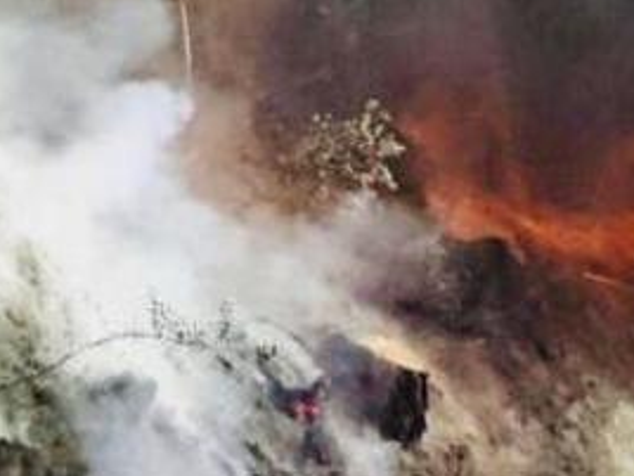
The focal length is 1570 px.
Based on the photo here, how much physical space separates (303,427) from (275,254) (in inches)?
101

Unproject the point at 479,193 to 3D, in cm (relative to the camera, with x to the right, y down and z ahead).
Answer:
(189, -53, 1865)

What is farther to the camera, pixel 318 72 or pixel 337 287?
pixel 318 72

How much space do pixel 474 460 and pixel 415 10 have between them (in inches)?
377

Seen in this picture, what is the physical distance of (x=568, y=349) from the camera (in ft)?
44.8

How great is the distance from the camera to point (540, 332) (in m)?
13.4

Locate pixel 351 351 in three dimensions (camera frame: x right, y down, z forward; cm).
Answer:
(21, 72, 1002)

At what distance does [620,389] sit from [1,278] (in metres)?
6.90

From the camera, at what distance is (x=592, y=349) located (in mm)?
14160

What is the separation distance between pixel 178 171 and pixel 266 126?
1664mm

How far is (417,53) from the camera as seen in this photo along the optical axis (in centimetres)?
1942

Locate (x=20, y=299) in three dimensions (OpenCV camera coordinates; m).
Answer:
(-1.63, 0.34, 8.50)

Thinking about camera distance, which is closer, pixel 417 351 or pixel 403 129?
pixel 417 351

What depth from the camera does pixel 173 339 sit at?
909 centimetres

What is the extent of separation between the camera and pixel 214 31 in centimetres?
1443

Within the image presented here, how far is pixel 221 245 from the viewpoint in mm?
11121

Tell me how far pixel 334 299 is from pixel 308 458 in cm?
265

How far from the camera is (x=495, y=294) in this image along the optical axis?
13250 mm

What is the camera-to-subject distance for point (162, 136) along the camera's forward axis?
483 inches

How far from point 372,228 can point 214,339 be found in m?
3.85

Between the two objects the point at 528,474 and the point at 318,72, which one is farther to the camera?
the point at 318,72
